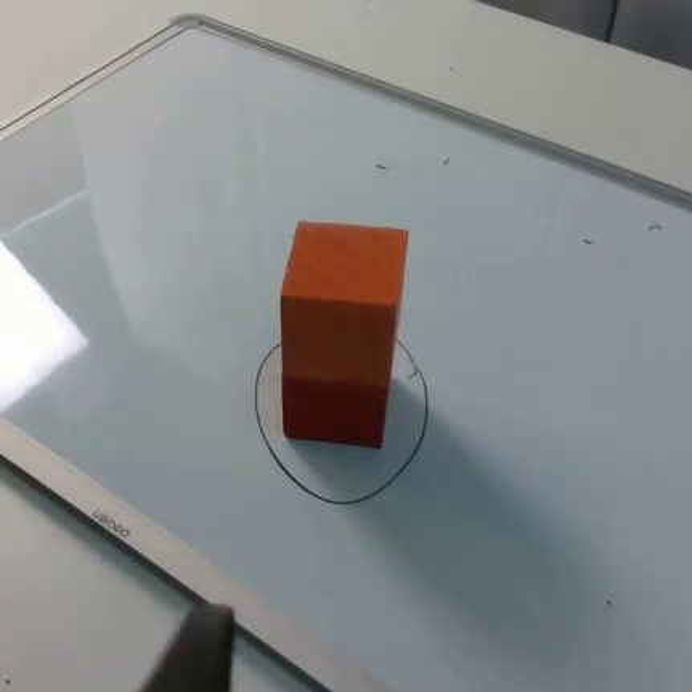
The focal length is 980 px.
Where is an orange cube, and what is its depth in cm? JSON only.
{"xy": [347, 268], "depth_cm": 41.7}
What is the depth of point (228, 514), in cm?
46.2
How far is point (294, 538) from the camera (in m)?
0.450
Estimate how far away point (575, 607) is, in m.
0.421
